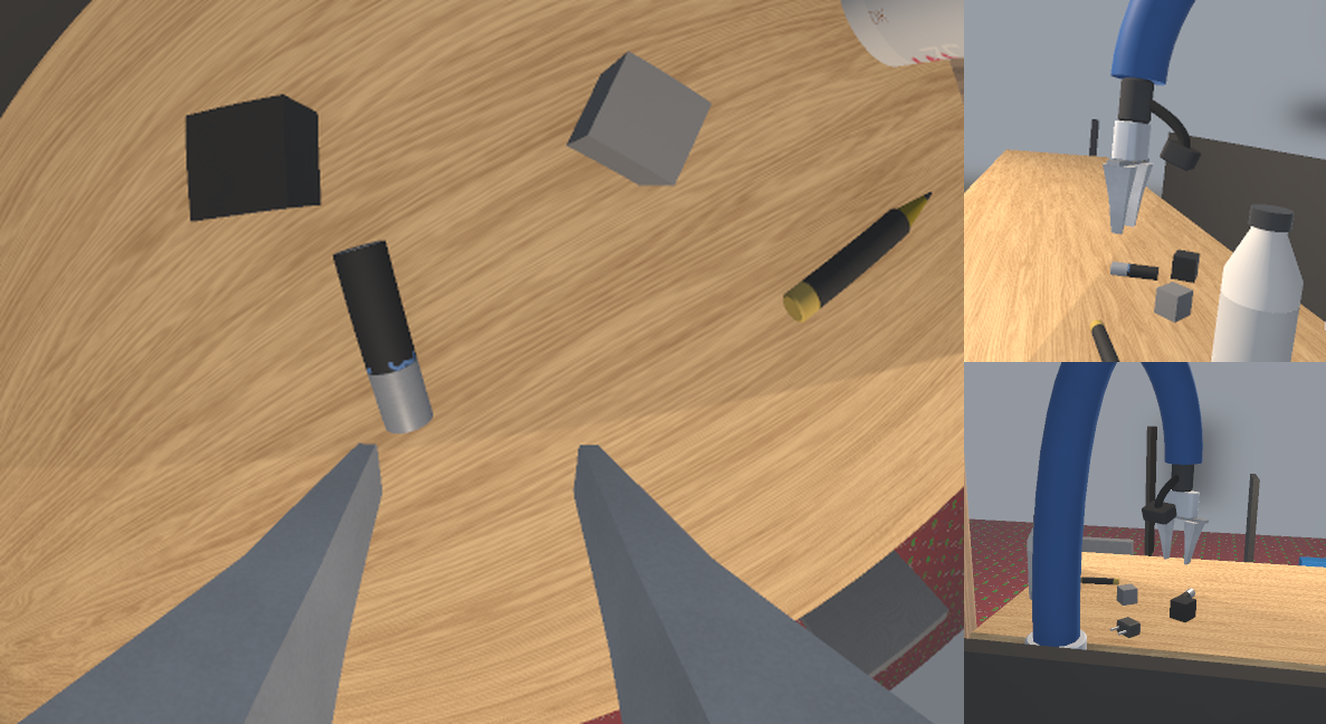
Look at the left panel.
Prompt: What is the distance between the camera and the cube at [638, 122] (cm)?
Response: The depth of the cube at [638, 122] is 11.9 cm.

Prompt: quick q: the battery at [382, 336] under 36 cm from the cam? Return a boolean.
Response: True

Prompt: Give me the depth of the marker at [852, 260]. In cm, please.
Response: The estimated depth of the marker at [852, 260] from the camera is 15.1 cm.

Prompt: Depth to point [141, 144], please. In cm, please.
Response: The distance from the camera to point [141, 144] is 13.8 cm.

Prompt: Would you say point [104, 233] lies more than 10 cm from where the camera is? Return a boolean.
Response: True

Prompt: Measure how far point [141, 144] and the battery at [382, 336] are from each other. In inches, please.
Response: The vector from point [141, 144] to the battery at [382, 336] has a length of 5.0 in.

